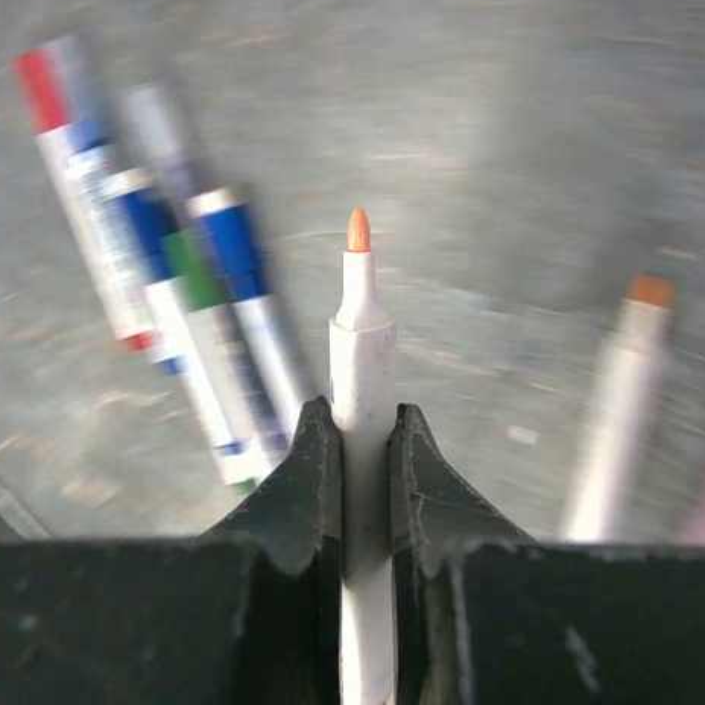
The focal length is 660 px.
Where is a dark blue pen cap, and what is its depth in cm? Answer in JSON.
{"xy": [214, 207], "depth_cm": 24.0}
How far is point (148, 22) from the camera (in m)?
0.231
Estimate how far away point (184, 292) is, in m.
0.249
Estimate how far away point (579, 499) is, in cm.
21.2
